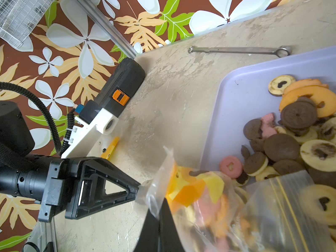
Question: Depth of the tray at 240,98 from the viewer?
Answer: 25 centimeters

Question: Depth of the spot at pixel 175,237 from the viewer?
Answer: 6 centimeters

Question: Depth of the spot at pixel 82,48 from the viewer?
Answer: 57 centimeters

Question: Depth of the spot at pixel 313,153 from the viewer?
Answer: 15 centimeters

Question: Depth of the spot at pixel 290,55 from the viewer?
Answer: 22 centimeters

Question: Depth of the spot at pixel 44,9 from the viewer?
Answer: 36 centimeters

